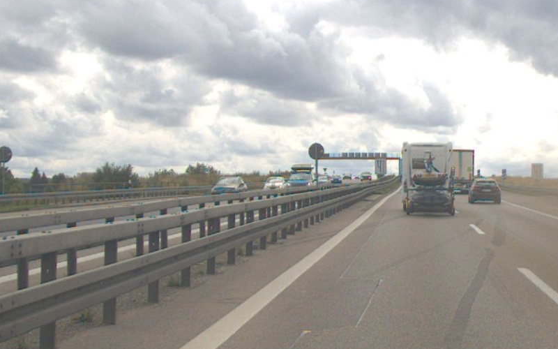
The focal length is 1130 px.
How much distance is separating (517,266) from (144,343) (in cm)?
975

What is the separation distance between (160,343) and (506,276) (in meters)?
8.05

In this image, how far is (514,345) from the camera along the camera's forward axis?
9.98m

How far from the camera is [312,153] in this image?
5418 cm

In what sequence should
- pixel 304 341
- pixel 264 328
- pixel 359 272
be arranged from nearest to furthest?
pixel 304 341
pixel 264 328
pixel 359 272

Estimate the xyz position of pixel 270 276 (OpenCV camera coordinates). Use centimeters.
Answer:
(-11, 149, 1741)

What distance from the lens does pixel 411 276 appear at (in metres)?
17.3

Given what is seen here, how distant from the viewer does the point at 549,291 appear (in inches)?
578

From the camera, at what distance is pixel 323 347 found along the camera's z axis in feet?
33.2

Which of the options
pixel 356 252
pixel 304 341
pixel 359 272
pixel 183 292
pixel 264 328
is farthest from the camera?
pixel 356 252

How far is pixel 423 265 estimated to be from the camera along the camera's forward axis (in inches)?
754

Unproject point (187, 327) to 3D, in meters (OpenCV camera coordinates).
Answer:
(-0.91, 1.48, 11.67)

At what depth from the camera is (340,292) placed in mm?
14730

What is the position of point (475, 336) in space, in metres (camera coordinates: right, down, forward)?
(1.87, 1.48, 10.66)

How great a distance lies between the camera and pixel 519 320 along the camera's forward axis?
1166 cm

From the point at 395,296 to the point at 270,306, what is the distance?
1802mm

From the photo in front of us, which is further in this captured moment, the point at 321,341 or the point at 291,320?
the point at 291,320

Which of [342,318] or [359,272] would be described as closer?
[342,318]

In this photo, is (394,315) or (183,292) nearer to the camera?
(394,315)

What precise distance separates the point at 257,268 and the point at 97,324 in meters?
7.21

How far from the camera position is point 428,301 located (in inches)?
544

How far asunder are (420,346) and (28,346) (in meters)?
3.38

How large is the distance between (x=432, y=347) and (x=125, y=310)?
4438 mm
